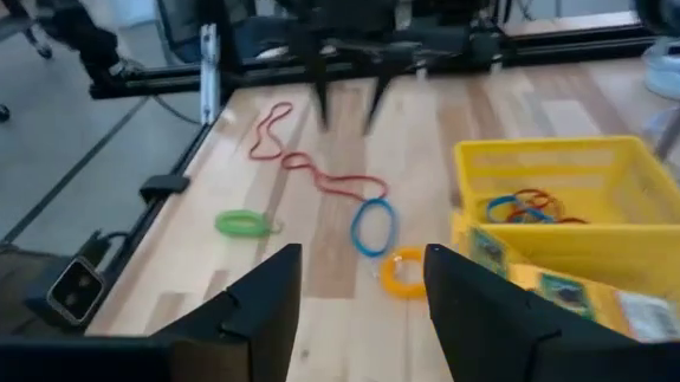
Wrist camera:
Query: Tell me the distance from the camera to the spot at pixel [315, 129]. (Unit: meters) Reply in plain English.
Result: The picture puts the spot at pixel [315, 129] at a depth of 0.522 meters.
Query: Tell me the distance from the camera to the spot at pixel [420, 28]. (Unit: meters) Reply in plain English.
Result: The picture puts the spot at pixel [420, 28] at a depth of 0.312 meters.
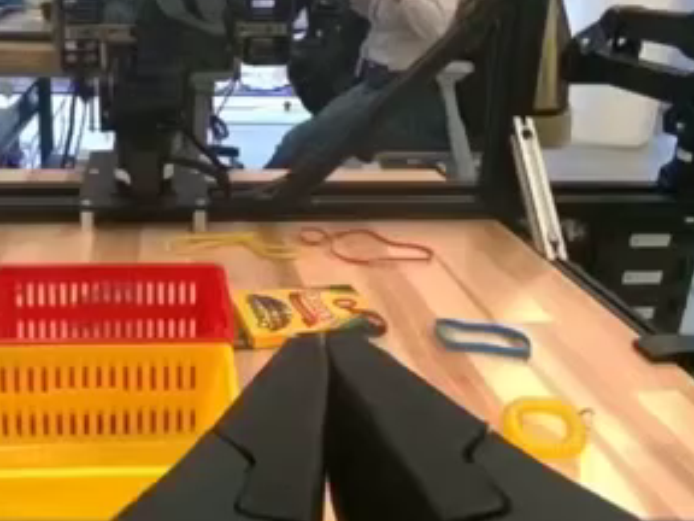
Query: Tell me the distance from the camera to the spot at pixel [644, 418]. (Unit: meters) Reply in plain English.
Result: The picture puts the spot at pixel [644, 418] at a depth of 0.493 meters.
Query: Tell me the distance from the camera to the spot at pixel [422, 213]. (Unit: meters) Reply in plain English.
Result: The picture puts the spot at pixel [422, 213] at a depth of 0.812 meters.
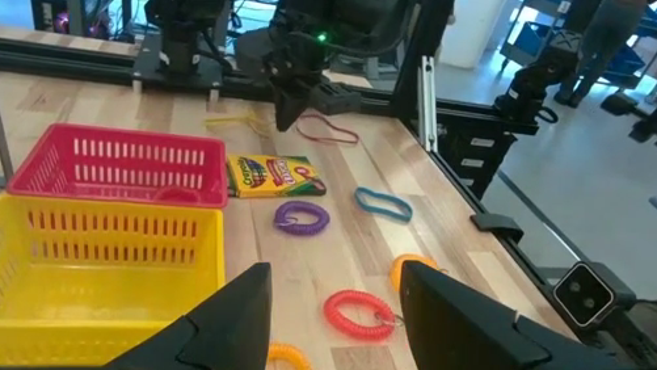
Query: Tell me the distance from the camera to the spot at pixel [110, 112]. (Unit: meters) Reply in plain English.
Result: The picture puts the spot at pixel [110, 112] at a depth of 0.524 meters.
Query: Tell me the distance from the camera to the spot at pixel [645, 184]. (Unit: meters) Reply in plain English.
Result: The picture puts the spot at pixel [645, 184] at a depth of 3.123 meters.
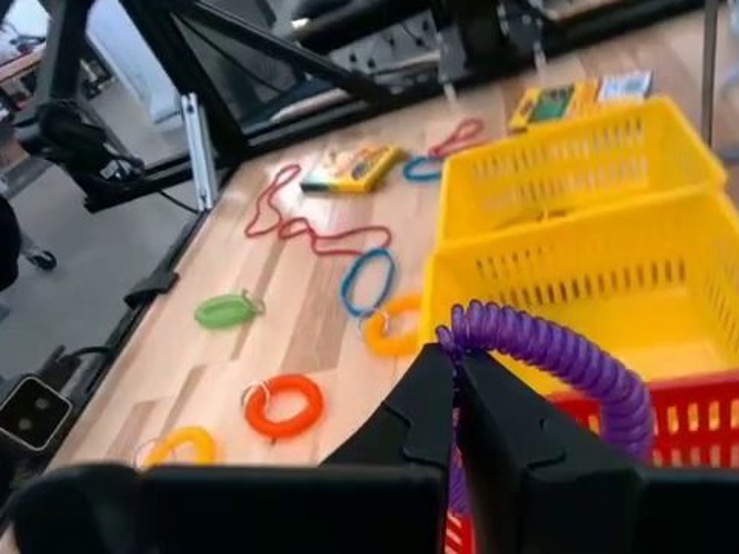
Query: Tell me the distance from the camera to the spot at pixel [716, 86]. (Unit: meters) Reply in plain English.
Result: The picture puts the spot at pixel [716, 86] at a depth of 0.394 meters.
Query: Tell me the distance from the camera to the spot at pixel [658, 337]. (Unit: meters) Reply in plain English.
Result: The picture puts the spot at pixel [658, 337] at a depth of 0.251 meters.
